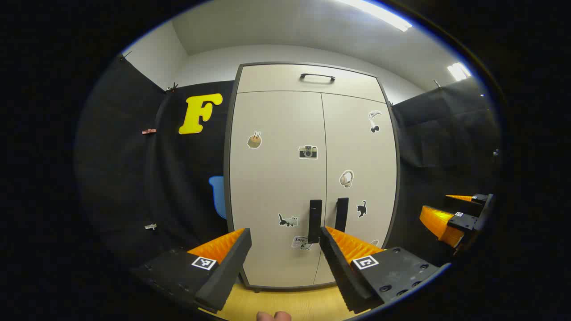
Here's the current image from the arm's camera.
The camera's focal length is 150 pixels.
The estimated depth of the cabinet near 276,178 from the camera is 35.3 cm.
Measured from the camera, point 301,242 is 34.5 cm away.
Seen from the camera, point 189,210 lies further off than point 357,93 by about 28.5 cm.
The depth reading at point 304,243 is 34.5 cm.
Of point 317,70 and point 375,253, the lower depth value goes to point 375,253.
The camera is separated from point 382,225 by 35.3 cm.
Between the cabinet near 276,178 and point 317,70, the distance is 42.5 cm.
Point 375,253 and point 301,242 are 33.0 cm apart.
